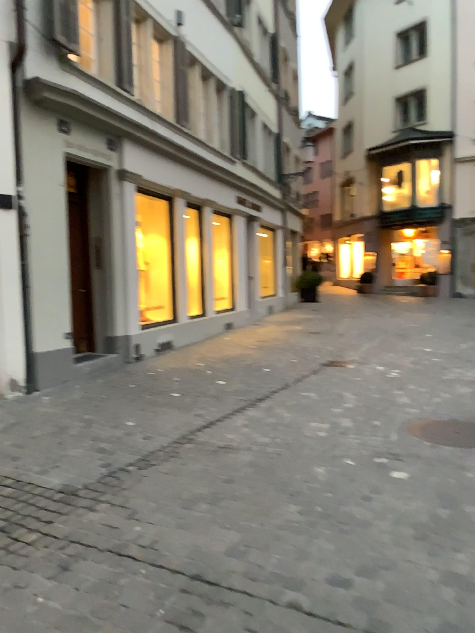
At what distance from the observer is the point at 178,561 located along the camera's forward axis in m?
2.34

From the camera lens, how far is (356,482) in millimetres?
3107

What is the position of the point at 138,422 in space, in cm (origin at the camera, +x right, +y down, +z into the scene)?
(-85, 99, 456)

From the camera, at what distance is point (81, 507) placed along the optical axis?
9.67 feet

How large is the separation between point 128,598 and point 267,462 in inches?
61.2

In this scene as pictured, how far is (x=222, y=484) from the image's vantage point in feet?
10.4

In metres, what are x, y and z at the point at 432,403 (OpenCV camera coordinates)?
(1.76, 0.84, 4.69)

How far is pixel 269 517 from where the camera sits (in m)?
2.71

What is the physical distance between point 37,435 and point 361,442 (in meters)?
2.57

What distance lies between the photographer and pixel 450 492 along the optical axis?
2959 millimetres

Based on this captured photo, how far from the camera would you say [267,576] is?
2207 mm

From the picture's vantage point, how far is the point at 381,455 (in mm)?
3533

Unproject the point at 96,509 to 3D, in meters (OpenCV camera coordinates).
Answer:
(-0.78, 1.11, 2.91)

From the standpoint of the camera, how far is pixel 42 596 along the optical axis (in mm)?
2121

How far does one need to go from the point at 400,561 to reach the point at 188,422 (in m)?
2.53
